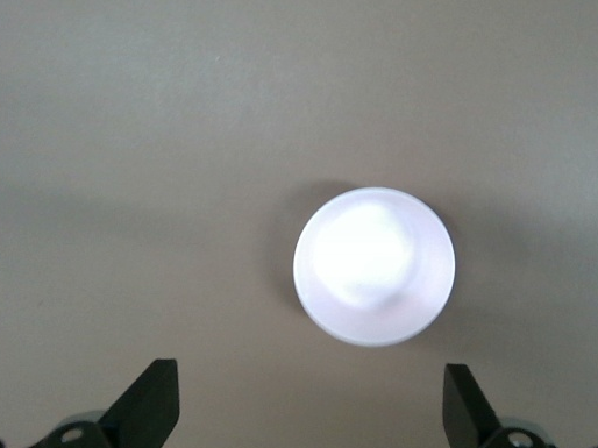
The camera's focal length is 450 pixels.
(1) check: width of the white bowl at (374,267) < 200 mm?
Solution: Yes
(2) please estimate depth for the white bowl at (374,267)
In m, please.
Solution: About 0.370 m from the camera.
